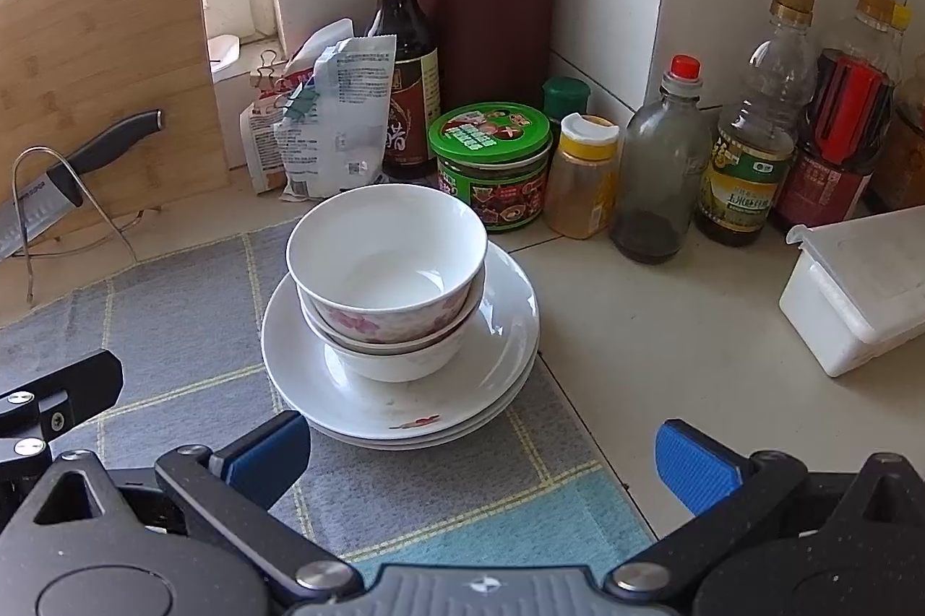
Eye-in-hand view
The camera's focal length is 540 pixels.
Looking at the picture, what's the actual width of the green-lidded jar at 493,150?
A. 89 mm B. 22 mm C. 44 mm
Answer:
A
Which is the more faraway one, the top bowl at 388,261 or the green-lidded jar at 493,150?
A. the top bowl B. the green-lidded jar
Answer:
B
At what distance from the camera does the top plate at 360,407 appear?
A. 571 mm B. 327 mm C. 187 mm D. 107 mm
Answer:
B
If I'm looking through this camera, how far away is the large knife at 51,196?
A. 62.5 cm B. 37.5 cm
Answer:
B
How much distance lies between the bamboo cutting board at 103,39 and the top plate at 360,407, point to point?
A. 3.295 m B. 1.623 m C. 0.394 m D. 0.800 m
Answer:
C
